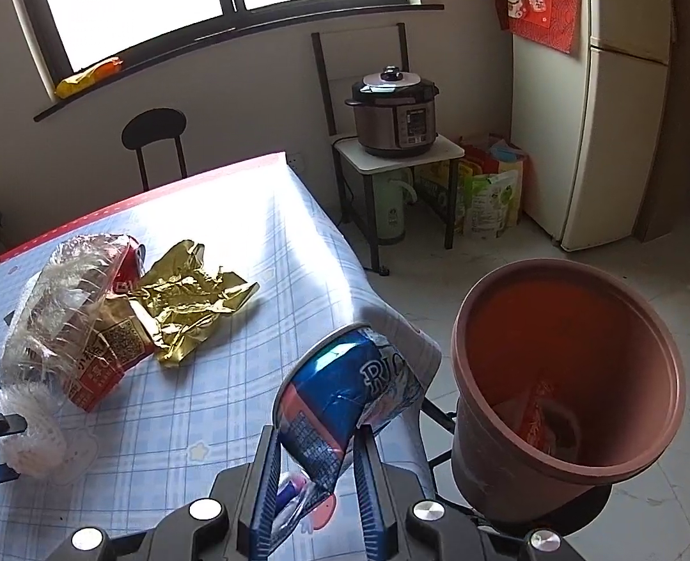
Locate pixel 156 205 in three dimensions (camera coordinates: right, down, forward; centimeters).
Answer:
(-30.7, -13.2, 59.1)

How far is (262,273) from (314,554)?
281mm

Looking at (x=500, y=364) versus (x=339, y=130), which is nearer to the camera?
(x=500, y=364)

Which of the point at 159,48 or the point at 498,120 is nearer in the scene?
the point at 159,48

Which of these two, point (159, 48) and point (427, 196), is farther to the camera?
point (427, 196)

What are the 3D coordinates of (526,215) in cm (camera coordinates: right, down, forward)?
(83.8, -32.1, 167.5)

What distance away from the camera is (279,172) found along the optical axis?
0.591 m

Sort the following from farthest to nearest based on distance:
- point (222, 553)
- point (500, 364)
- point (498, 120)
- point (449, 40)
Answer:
point (498, 120) > point (449, 40) > point (500, 364) > point (222, 553)

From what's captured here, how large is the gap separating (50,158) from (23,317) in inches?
49.64

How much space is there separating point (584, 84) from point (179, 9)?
56.43 inches

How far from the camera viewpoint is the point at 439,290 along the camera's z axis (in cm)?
138.3

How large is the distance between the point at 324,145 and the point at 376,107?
0.438m

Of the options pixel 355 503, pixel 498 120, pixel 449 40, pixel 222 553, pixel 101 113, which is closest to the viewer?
pixel 222 553

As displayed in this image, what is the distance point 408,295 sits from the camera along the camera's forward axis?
1384mm

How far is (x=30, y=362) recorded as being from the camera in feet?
0.817

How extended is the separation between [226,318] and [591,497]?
1.823 feet

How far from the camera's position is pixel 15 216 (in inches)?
46.30

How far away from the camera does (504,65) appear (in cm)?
147.2

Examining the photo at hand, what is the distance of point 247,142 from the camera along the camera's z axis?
1419mm

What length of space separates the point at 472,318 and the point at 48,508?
442 mm

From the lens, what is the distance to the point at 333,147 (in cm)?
146.4

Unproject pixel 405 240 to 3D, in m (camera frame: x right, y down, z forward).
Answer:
(0.251, -0.169, 1.615)

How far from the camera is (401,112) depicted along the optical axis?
44.32 inches
